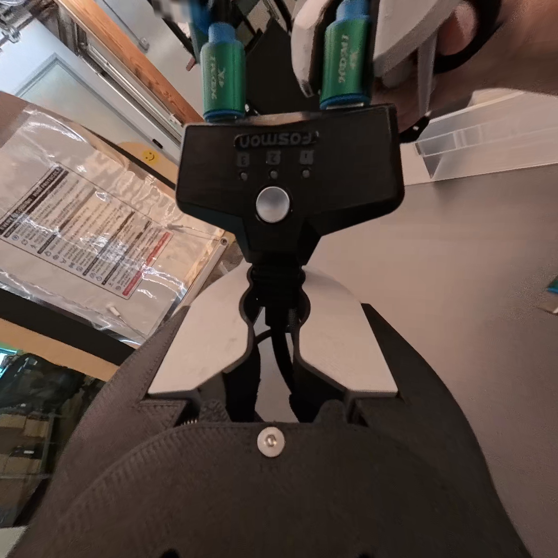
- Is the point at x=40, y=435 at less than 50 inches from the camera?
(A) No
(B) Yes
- (A) No
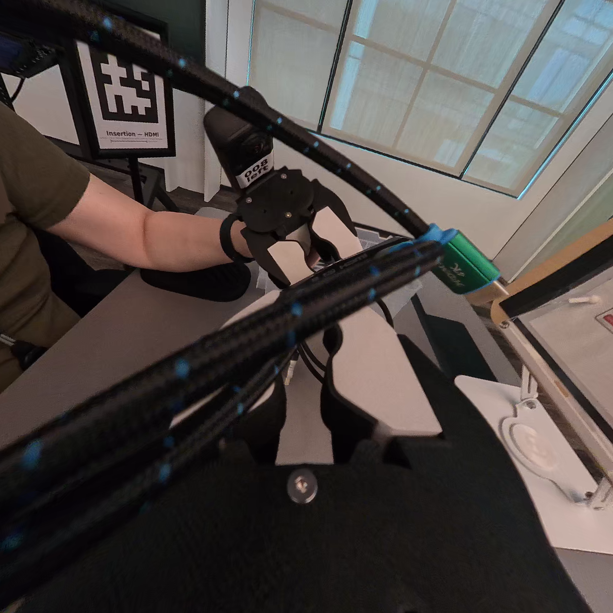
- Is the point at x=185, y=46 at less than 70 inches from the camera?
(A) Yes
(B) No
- (A) Yes
